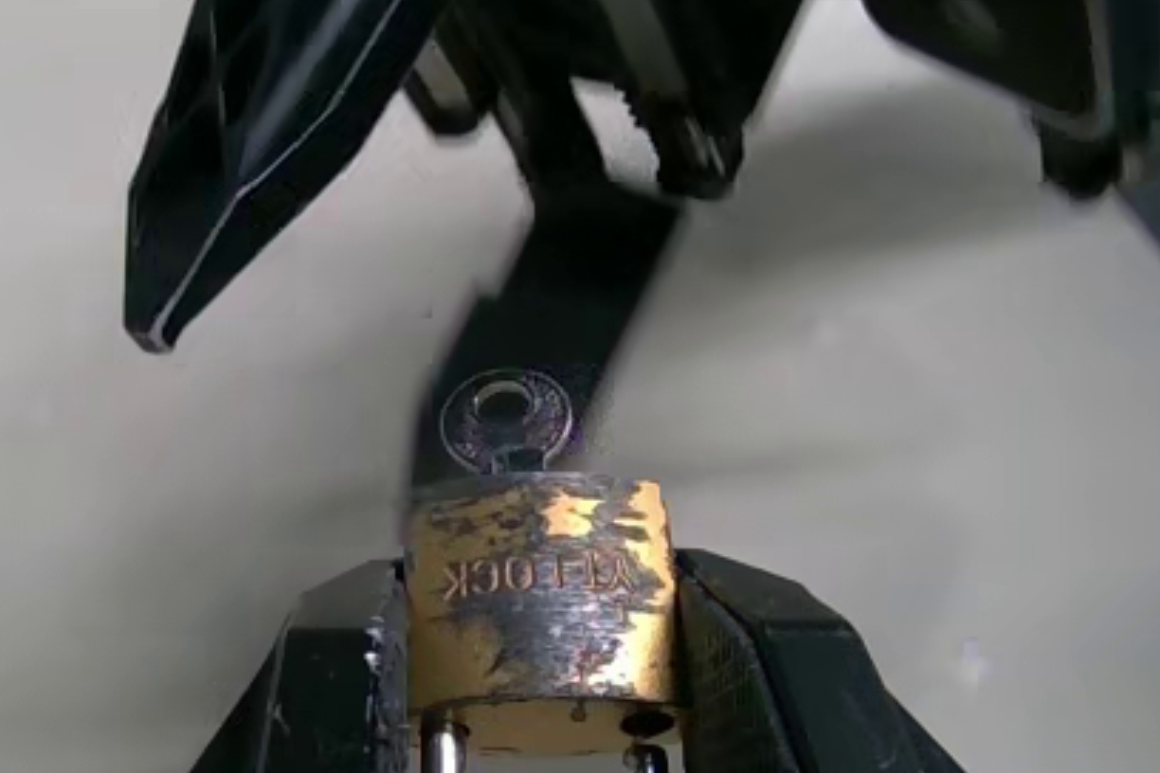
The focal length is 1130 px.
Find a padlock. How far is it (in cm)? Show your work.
Position in the image: (541, 586)
Edge pixels: (541, 472), (548, 753)
Size in pixels = √((548 − 541)² + (753 − 472)²) = 281 px
Physical size ≈ 2.4 cm
Distance = focal length × physical size ÷ size in pixels = 1130 × 2.4 ÷ 281 = 9.7 cm
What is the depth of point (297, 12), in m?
0.100
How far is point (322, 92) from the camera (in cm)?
10.1
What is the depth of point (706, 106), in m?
0.140
